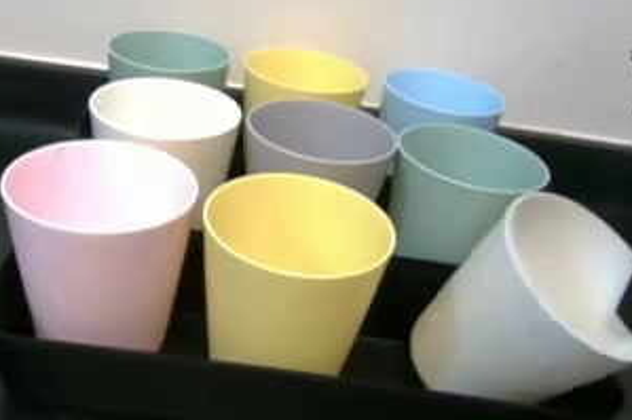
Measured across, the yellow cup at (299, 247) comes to 0.07 m.
